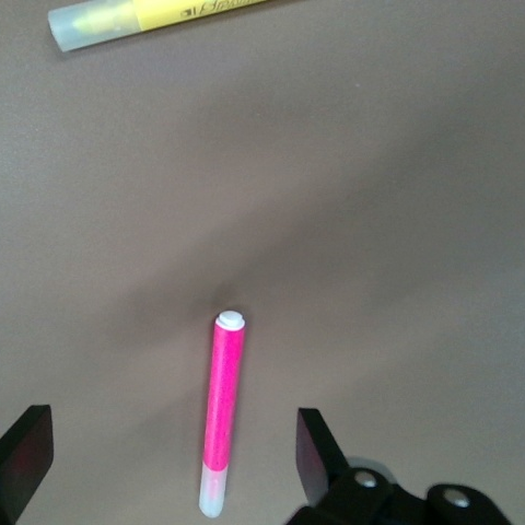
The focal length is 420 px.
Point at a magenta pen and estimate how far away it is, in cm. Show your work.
Position in the image: (228, 341)
Edge pixels: (206, 412), (232, 415)
Apparent size = √((232 - 206)² + (415 - 412)²) = 26 px
Actual size ≈ 1.5 cm
Distance = focal length · actual size / apparent size = 420 · 1.5 / 26 = 24.2 cm
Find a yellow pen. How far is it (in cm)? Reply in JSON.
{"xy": [91, 22], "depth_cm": 17.9}
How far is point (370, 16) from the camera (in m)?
0.190
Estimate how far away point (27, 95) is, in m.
0.189
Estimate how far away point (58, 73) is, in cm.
18.7
